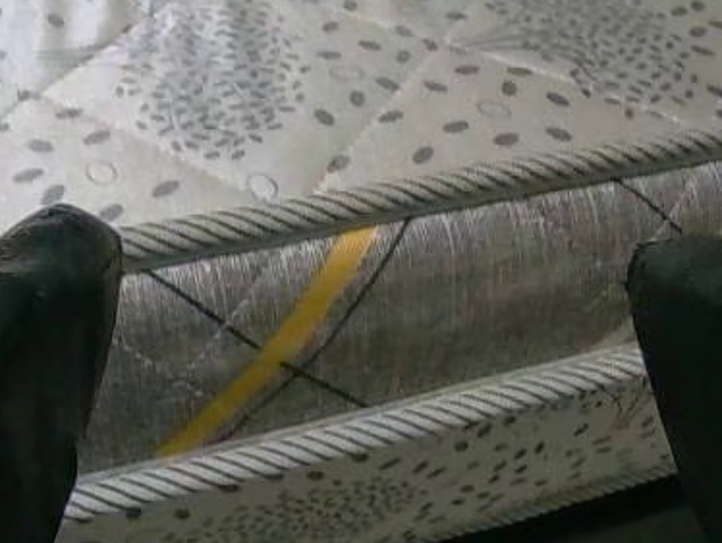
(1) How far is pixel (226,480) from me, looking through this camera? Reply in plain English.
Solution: Approximately 0.254 metres.
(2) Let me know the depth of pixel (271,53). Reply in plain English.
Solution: That's 0.275 metres.
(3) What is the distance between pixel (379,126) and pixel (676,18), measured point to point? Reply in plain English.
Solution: 0.145 metres
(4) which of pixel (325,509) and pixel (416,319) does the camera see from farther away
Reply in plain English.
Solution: pixel (325,509)
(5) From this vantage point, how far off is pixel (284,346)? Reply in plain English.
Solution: 0.229 metres, roughly.
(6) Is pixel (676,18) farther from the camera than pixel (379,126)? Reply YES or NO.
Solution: YES
